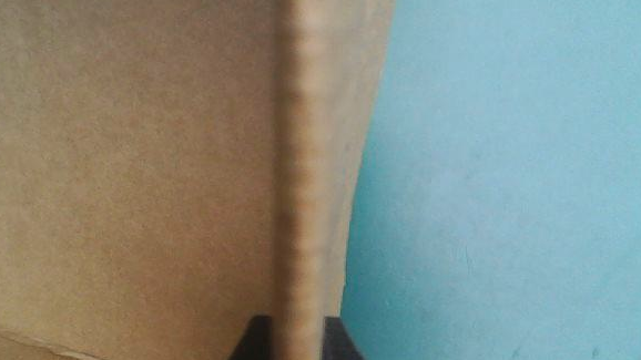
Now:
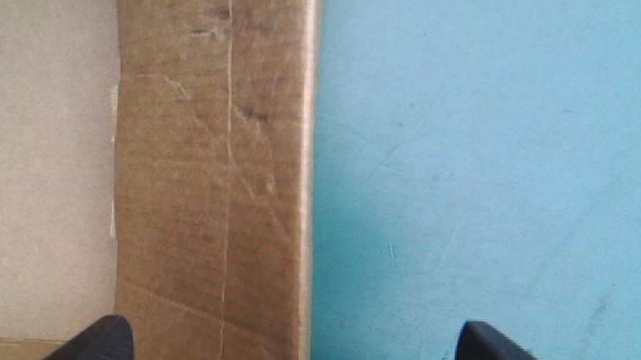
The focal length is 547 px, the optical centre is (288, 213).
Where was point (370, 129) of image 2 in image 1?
[469, 155]
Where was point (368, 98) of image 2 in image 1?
[468, 130]
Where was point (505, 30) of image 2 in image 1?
[589, 79]
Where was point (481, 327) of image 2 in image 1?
on the gripper
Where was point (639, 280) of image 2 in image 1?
out of view
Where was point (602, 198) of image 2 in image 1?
out of view
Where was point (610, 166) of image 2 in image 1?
out of view
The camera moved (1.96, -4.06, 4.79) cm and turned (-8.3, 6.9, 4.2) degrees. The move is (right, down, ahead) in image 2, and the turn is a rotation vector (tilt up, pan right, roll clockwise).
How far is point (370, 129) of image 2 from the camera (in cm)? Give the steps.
Same point in image 1: (469, 155)
Lens distortion: small
Corrected for the turn = (469, 155) rotated by (8.3, -6.9, -4.2) degrees = (395, 65)
Parallax in y = 65 - 129 = -64 px
Pixels from centre = 65 - 213 = -148 px
Depth = (focal length · move down - pixels from centre · move ahead) / parallax = (547 · (-4.06) - (-148) · 4.79) / (-64) = (-2220.82 - (-708.92)) / (-64) = -1511.9 / (-64) = 23.6 cm
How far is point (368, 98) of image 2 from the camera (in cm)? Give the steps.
Same point in image 1: (468, 130)
Lens distortion: small
Corrected for the turn = (468, 130) rotated by (8.3, -6.9, -4.2) degrees = (393, 40)
Parallax in y = 40 - 98 = -58 px
Pixels from centre = 40 - 213 = -173 px
Depth = (focal length · move down - pixels from centre · move ahead) / parallax = (547 · (-4.06) - (-173) · 4.79) / (-58) = (-2220.82 - (-828.67)) / (-58) = -1392.15 / (-58) = 24.0 cm
